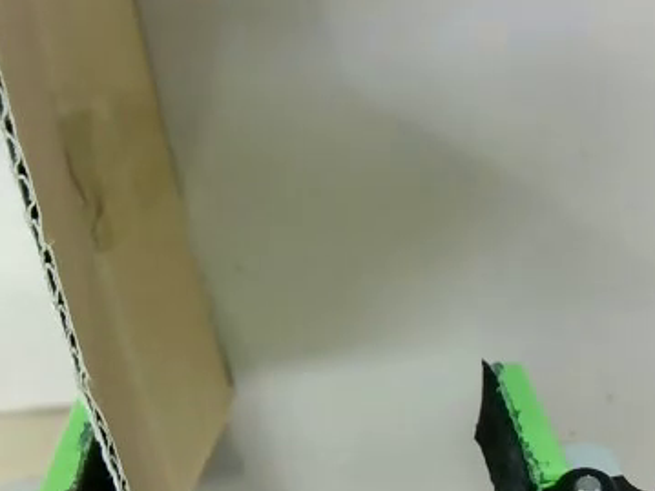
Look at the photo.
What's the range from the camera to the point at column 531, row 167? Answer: 0.275 meters from the camera.
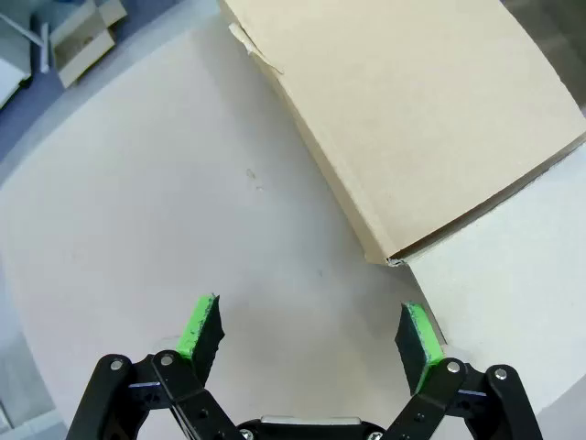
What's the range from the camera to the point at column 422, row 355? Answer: 0.102 meters from the camera.
